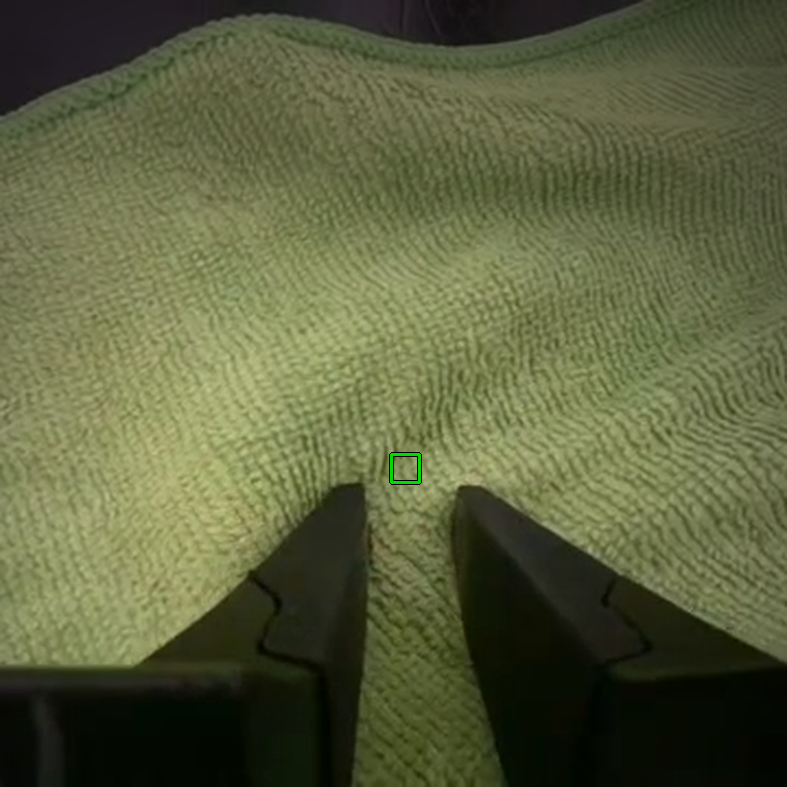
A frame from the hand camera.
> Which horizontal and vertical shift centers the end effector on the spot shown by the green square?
Translate 0.1 centimeters to the left and 0.9 centimeters up.
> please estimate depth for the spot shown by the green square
Roughly 10.8 centimeters.
